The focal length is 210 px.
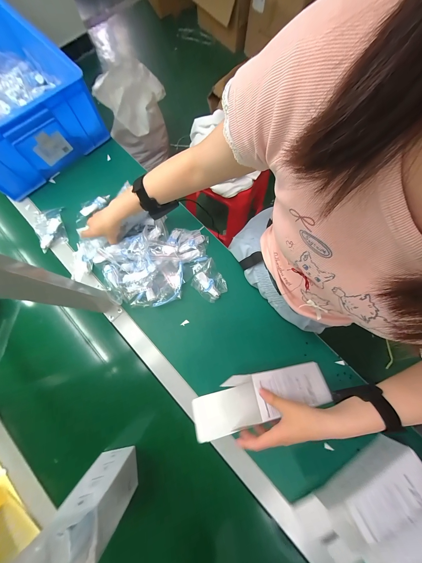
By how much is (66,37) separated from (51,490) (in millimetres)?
2962

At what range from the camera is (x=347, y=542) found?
0.378 meters

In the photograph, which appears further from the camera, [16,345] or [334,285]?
[16,345]

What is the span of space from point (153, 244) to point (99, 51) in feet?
7.287

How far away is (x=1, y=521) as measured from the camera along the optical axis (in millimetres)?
388

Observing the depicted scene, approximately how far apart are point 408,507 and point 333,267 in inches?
18.78

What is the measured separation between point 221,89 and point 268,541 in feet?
6.929

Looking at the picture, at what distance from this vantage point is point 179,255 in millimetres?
520

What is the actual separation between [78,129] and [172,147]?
1092mm

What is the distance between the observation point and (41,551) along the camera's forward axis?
253mm

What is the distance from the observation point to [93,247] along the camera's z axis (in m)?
0.515

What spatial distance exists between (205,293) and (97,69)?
2.415m

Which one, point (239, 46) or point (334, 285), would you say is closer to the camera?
point (334, 285)

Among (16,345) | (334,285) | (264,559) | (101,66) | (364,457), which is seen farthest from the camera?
(101,66)

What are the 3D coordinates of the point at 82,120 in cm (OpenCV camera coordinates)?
(-33.4, -41.8, 53.4)

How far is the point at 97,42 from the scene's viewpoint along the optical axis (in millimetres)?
1652

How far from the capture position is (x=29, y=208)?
0.567 meters

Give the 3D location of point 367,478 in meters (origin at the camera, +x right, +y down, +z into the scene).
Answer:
(0.281, 0.354, 0.371)

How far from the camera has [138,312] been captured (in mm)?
495

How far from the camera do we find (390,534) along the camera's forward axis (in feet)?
1.126

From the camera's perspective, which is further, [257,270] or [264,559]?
[264,559]

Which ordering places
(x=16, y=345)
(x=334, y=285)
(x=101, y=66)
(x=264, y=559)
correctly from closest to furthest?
(x=334, y=285) < (x=264, y=559) < (x=16, y=345) < (x=101, y=66)

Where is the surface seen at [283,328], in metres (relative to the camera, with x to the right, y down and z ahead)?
(0.177, 0.115, 0.503)
